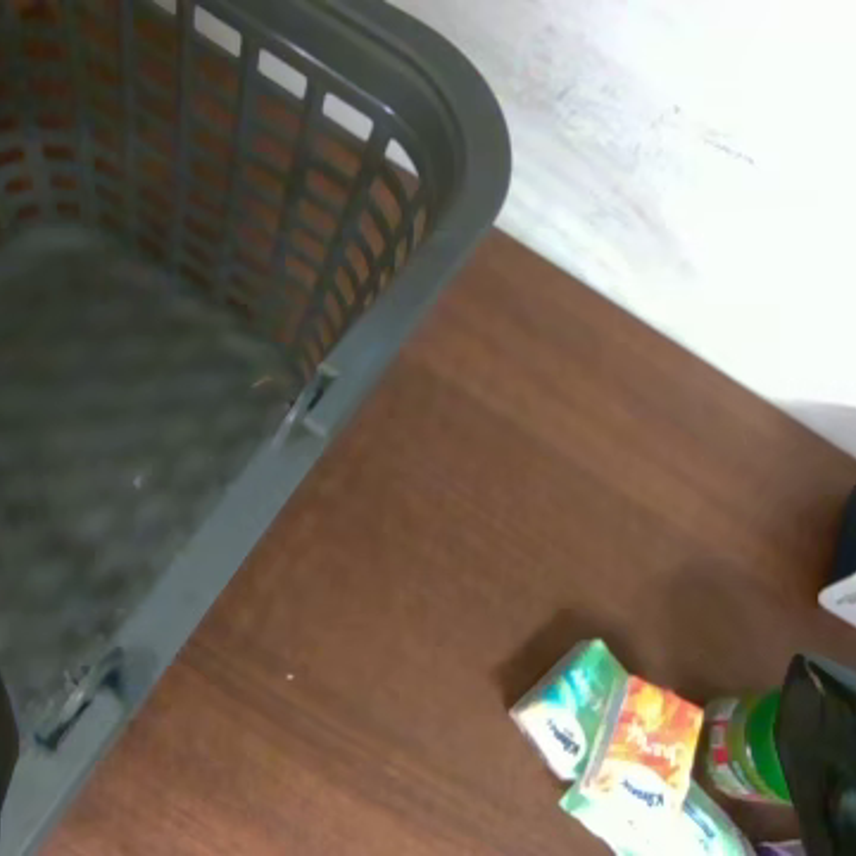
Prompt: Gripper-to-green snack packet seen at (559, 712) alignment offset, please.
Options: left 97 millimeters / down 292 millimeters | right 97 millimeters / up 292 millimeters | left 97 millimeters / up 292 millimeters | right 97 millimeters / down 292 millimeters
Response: right 97 millimeters / down 292 millimeters

